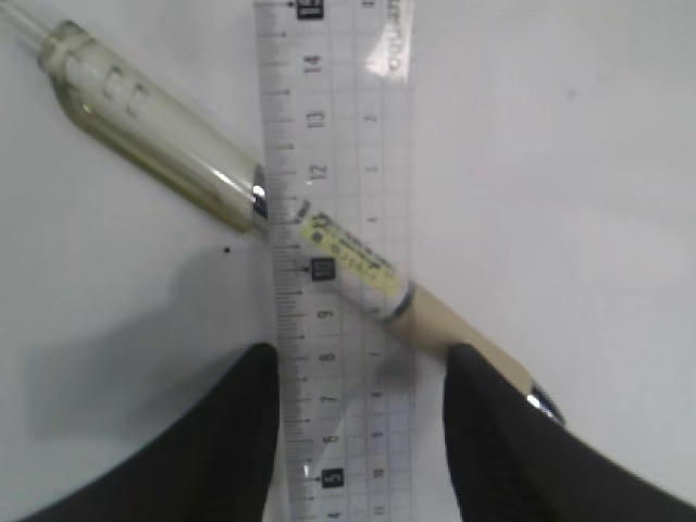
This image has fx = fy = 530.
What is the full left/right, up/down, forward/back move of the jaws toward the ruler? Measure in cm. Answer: 0.4 left, then 6.4 up, then 0.1 back
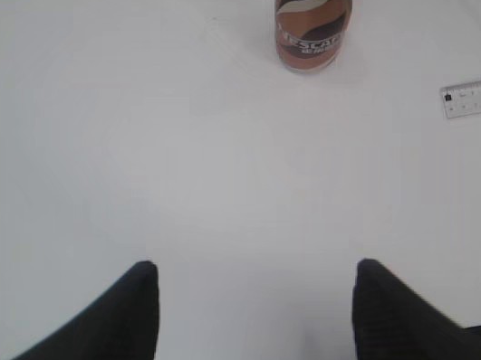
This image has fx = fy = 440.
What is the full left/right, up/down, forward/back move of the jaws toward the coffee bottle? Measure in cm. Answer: 3.9 right, then 7.5 up, then 21.5 forward
